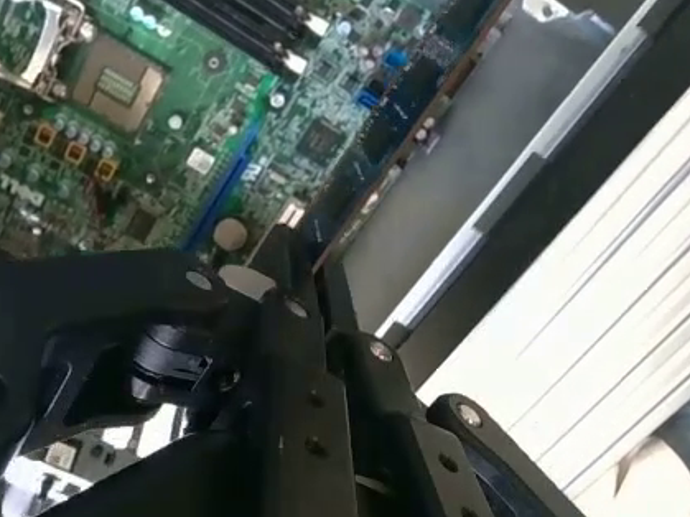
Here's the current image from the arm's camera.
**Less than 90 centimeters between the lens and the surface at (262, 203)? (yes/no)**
yes

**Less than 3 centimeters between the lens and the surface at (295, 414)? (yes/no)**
no

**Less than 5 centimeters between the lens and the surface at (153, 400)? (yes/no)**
no

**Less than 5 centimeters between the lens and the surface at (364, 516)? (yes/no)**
no

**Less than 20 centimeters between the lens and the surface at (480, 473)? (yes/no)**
yes

